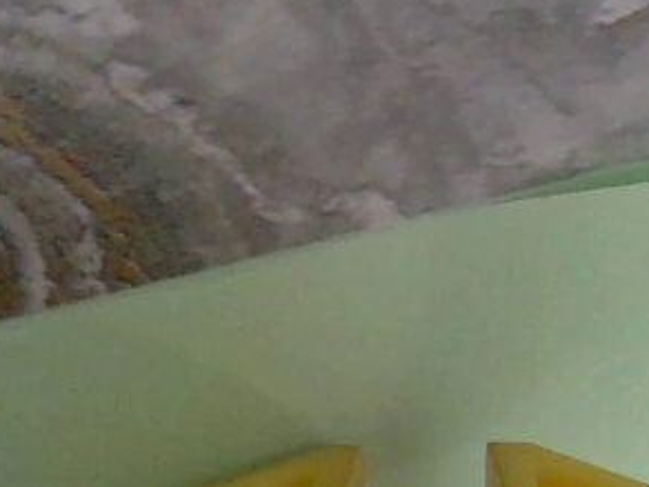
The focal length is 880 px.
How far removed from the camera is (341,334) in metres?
0.086

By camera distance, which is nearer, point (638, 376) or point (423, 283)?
point (423, 283)

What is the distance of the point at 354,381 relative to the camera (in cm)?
8.9

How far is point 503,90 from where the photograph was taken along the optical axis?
3.48 inches

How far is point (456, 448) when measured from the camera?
103mm

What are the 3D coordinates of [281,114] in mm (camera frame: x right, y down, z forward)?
(-4, -11, 75)

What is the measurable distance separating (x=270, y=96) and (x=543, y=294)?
0.150 feet

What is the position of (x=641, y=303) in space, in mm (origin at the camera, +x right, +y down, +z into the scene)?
(43, 8, 115)

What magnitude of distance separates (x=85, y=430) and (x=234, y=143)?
0.026m

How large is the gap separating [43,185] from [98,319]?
12 mm

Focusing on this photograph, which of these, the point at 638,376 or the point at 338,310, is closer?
the point at 338,310

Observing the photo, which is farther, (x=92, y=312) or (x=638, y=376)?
(x=638, y=376)

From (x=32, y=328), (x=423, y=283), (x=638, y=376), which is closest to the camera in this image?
(x=32, y=328)

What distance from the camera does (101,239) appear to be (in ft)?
0.228

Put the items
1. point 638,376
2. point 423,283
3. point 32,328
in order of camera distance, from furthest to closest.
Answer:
point 638,376 > point 423,283 > point 32,328

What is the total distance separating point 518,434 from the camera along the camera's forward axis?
0.109 meters

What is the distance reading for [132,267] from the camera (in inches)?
2.84

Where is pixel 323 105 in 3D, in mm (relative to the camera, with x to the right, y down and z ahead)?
(0, -12, 77)

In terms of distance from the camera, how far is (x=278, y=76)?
0.073m

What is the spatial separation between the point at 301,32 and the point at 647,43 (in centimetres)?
4.9

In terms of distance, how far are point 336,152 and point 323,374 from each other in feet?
0.073

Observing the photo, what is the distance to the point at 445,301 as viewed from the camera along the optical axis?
0.093 metres

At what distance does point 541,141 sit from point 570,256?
1.6 centimetres
